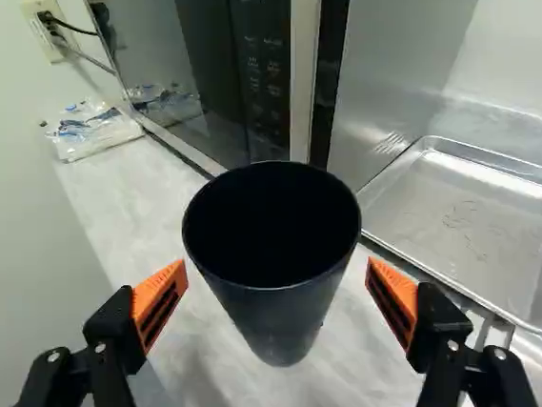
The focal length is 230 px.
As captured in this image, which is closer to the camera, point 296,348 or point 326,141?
point 296,348

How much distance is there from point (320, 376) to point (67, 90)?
76.1cm

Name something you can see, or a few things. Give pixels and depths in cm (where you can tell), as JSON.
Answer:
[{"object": "clear plastic packet", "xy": [95, 132]}, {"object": "pale counter", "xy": [371, 366], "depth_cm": 20.0}, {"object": "wall outlet", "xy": [32, 20], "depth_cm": 45.1}, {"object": "microwave", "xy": [181, 71], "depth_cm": 28.1}]

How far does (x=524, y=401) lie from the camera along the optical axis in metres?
0.074

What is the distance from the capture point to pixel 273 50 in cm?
16.8

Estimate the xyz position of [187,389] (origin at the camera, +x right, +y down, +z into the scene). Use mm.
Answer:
(-78, 172, 201)

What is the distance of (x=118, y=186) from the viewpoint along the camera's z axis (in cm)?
43.1

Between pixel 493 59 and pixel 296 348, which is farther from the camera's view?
pixel 493 59

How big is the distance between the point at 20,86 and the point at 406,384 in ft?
2.711

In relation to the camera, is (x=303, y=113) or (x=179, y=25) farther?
(x=179, y=25)

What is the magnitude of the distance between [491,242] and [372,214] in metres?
0.149

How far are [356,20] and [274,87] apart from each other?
0.225 feet

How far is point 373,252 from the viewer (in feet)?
0.950

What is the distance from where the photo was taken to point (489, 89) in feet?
1.307

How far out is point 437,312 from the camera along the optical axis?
0.104 metres

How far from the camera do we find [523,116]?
0.366 meters

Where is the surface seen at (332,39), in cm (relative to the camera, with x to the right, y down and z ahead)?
(4.0, -10.5, 14.9)

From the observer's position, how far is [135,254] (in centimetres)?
31.9
